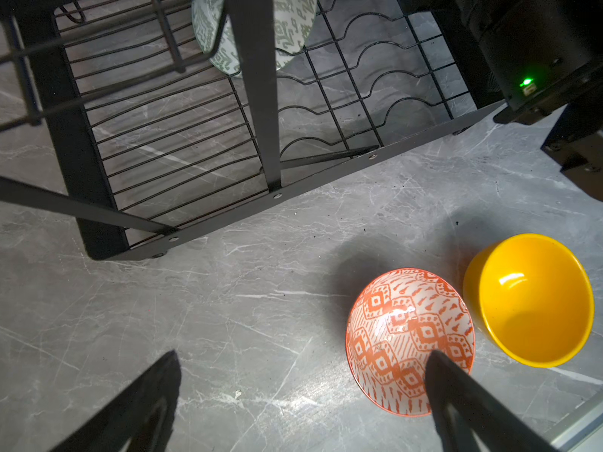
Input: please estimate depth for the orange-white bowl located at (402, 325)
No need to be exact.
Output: ~267 mm
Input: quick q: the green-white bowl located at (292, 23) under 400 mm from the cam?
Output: yes
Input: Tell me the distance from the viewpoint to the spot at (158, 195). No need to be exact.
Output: ~276 mm
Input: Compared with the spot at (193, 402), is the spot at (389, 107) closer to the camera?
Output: no
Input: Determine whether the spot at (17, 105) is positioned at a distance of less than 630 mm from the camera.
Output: yes
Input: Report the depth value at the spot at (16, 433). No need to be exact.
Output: ~247 mm
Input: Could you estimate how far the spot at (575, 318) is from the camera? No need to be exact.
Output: ~235 mm
